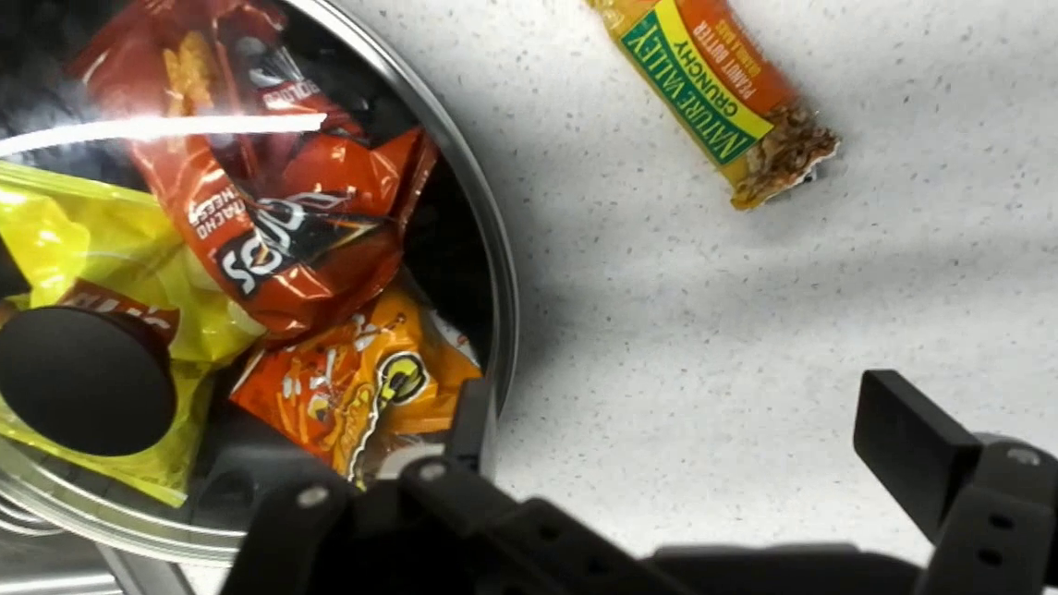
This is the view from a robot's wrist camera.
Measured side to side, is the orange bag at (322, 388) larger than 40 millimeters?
yes

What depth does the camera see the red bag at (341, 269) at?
26.5 centimeters

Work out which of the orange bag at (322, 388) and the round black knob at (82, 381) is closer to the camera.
the round black knob

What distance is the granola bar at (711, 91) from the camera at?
26.0 centimeters

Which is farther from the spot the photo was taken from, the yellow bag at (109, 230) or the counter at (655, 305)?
the counter

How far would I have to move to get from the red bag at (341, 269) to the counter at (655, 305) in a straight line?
14.9 centimeters

